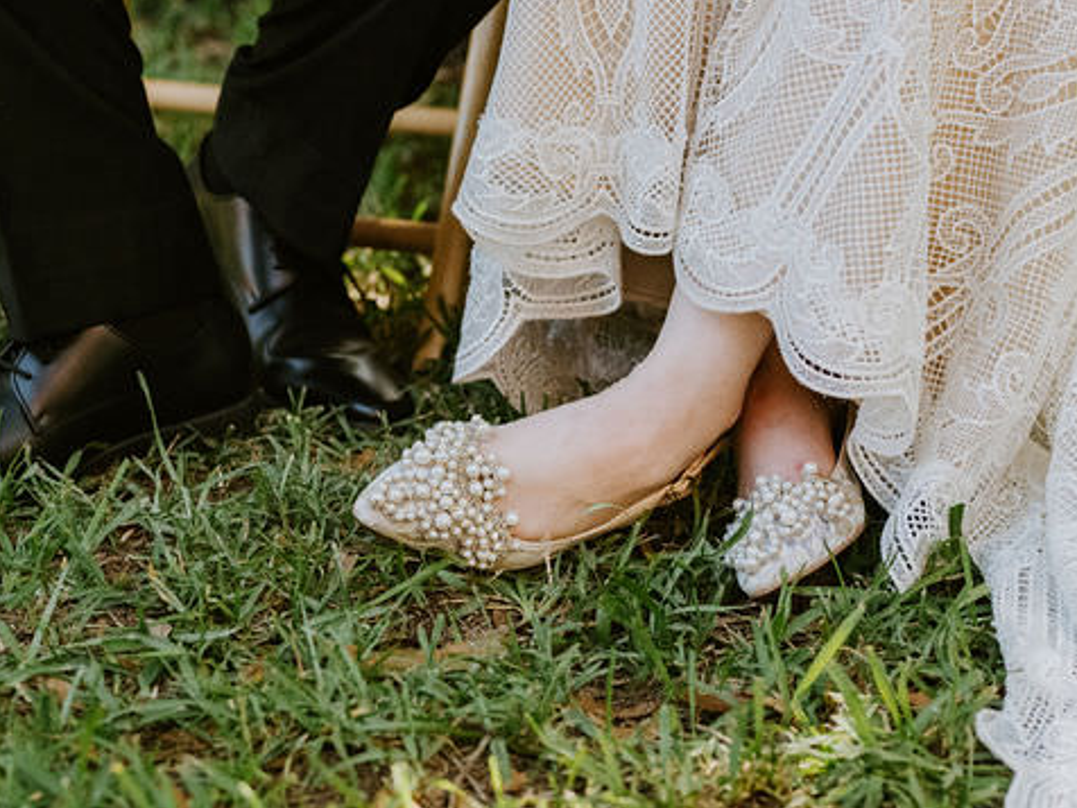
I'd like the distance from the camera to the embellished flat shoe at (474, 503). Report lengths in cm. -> 180
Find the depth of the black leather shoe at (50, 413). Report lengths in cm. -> 190
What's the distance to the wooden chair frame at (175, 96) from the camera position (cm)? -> 223
